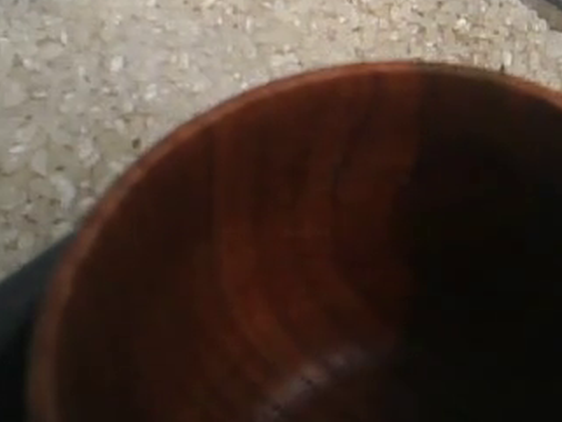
1. What's the z-distance of the spot at x=296, y=32 from the camera in cm? Number only.
20.7
2. What is the distance between the spot at x=226, y=333 and the spot at x=296, y=32, measured point to point in cm? Number only.
9.9
3. How far is the spot at x=296, y=314 from me, looking through this camera in cm? Number only.
13.5
4. Estimate depth: the spot at x=279, y=253. Give it in cm. Number only.
13.0
5. How far does the spot at x=419, y=358 lie from the point of view of this shot in cm? Number only.
13.9
6. What depth would a depth sensor at the camera report for the spot at x=14, y=324 in cm? Number only.
9.6
7. What's the camera's distance to the spot at x=454, y=98 in cm? Number only.
11.4
